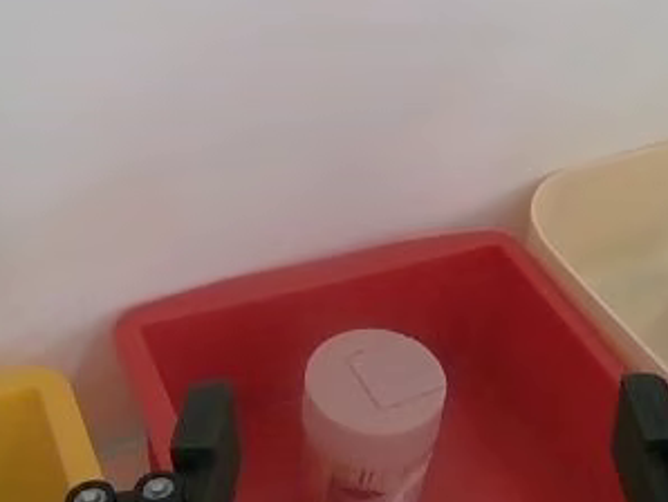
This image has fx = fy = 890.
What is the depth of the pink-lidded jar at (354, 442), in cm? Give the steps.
Real size ≈ 4.5 cm
Edge pixels: (305, 442), (432, 444)
Size in pixels = √((432 − 305)² + (444 − 442)²) = 127 px
Distance = focal length × real size ÷ size in pixels = 890 × 4.5 ÷ 127 = 31.5 cm
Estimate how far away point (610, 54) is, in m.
0.397
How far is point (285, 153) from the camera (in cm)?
33.6
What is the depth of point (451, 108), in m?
0.367
